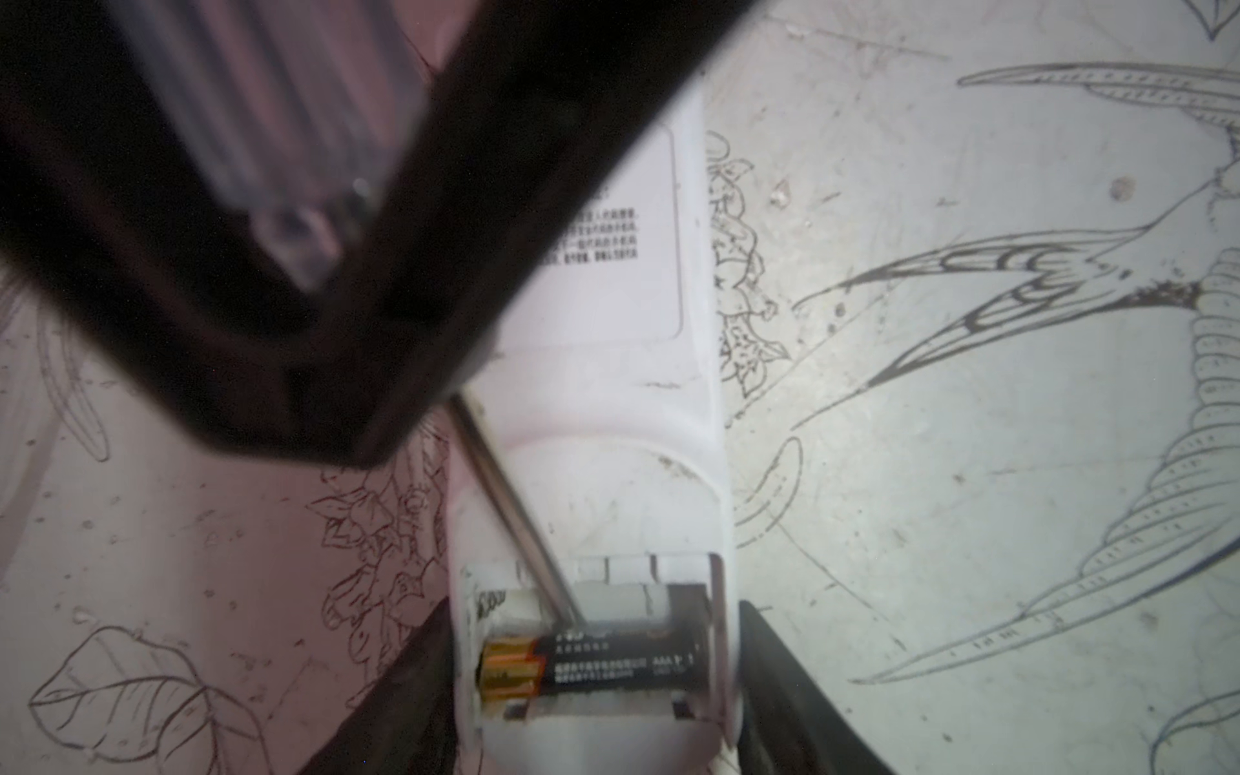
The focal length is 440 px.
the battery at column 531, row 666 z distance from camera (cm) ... 8
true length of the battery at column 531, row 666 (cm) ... 4
